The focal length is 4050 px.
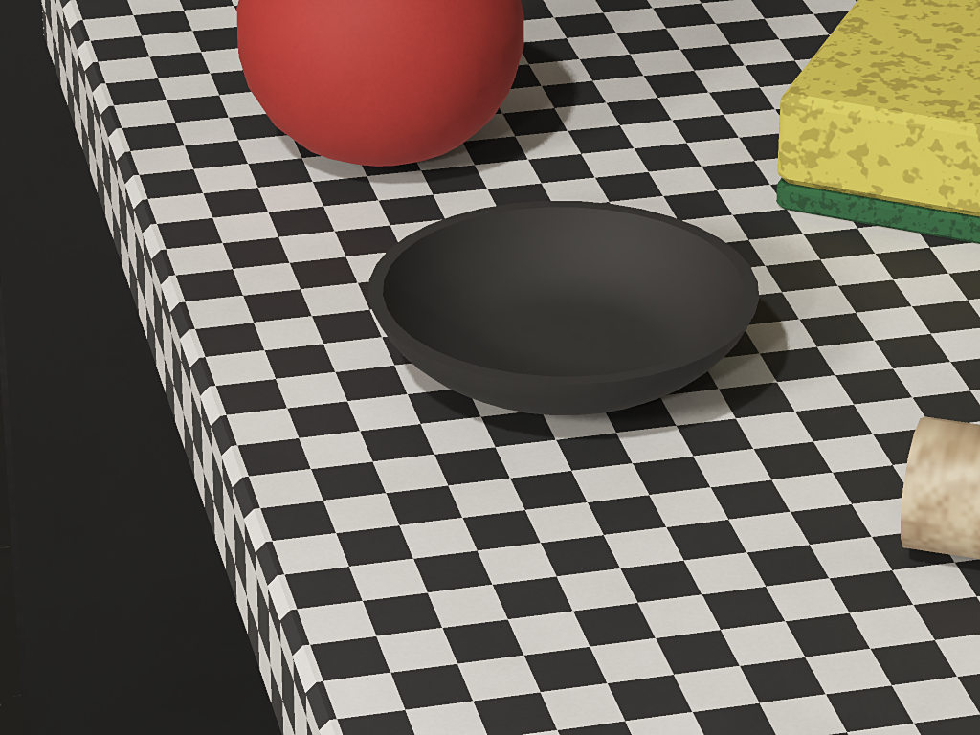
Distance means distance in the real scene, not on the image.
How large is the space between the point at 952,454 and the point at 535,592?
81 mm

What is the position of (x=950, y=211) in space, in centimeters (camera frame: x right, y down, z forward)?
(9.9, -3.3, 87.1)

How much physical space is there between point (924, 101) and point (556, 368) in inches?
4.43

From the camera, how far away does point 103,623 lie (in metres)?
1.181

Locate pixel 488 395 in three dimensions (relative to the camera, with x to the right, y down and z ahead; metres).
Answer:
(0.000, 0.005, 0.789)

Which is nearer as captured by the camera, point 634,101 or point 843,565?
point 843,565

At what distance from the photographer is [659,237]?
84.1 centimetres

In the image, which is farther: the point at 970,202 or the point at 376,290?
the point at 970,202

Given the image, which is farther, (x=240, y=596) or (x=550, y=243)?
(x=550, y=243)

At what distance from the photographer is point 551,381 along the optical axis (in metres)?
0.781

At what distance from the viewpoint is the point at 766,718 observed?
71.2 cm

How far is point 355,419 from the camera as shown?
0.805m

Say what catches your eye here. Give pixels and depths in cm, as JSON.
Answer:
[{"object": "bowl", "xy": [563, 304], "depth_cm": 83.8}]

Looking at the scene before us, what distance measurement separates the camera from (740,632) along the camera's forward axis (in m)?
0.737

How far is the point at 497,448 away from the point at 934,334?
0.334ft

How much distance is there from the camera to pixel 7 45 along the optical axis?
1.087m

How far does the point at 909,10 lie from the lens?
0.911 meters

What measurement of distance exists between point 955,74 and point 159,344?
18.2cm
